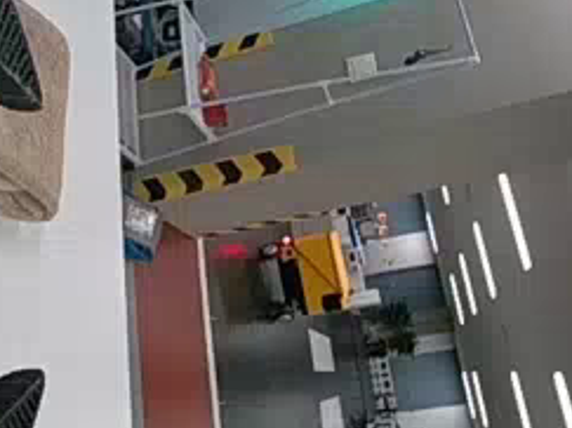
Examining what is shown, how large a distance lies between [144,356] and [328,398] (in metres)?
5.139

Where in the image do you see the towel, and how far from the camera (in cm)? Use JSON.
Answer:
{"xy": [22, 151], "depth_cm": 35.6}

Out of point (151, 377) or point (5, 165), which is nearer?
point (5, 165)

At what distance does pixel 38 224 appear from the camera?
0.436 m

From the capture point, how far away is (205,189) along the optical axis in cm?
240.1

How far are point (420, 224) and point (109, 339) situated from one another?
13792 mm

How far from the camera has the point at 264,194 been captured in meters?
2.582

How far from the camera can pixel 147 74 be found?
2.590 meters

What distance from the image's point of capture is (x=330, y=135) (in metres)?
2.266

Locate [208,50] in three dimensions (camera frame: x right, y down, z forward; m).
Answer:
(-0.393, -0.812, 2.558)

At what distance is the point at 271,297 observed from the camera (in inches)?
203.38

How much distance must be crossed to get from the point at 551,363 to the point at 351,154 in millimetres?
4953

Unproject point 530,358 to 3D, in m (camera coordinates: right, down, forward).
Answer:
(3.184, 1.905, 6.842)

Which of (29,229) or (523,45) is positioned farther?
(523,45)

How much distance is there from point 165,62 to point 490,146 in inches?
63.94

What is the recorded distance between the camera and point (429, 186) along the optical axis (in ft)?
9.306

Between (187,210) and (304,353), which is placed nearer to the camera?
(187,210)

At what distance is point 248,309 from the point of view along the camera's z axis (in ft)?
13.980
